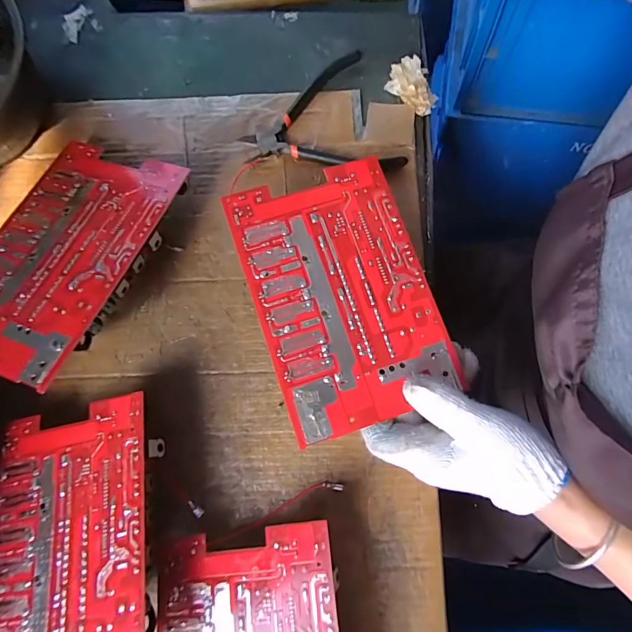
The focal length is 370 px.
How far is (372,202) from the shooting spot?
301 millimetres

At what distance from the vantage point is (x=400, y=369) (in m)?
0.266

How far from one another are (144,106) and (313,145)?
168 millimetres

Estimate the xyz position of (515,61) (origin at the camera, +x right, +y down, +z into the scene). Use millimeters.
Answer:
(250, -315, 466)

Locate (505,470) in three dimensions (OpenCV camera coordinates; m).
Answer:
(0.123, 0.100, 0.226)

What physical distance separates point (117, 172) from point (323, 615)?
1.221 feet

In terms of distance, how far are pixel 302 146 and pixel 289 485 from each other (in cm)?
30.0

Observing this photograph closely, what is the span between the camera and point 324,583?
0.234m

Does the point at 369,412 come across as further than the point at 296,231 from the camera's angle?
No

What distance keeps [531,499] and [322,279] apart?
209 mm

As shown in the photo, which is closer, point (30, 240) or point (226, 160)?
point (30, 240)

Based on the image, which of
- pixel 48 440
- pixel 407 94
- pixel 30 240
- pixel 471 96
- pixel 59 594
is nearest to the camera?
pixel 59 594

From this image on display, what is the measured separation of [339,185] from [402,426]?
192 millimetres

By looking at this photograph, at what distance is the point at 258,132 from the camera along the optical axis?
36.7cm

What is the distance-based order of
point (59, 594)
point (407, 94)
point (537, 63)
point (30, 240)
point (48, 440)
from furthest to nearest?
point (537, 63) > point (407, 94) > point (30, 240) > point (48, 440) > point (59, 594)

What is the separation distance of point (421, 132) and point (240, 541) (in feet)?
1.258

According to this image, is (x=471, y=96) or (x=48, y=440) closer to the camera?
(x=48, y=440)

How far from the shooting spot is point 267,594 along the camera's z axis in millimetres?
243

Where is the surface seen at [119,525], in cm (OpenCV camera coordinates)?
(-12.8, 14.0, 25.2)

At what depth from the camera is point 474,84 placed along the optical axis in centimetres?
51.2

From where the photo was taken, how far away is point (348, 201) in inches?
11.84

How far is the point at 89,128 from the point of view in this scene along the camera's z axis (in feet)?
1.266

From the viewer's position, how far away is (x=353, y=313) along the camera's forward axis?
0.910 feet
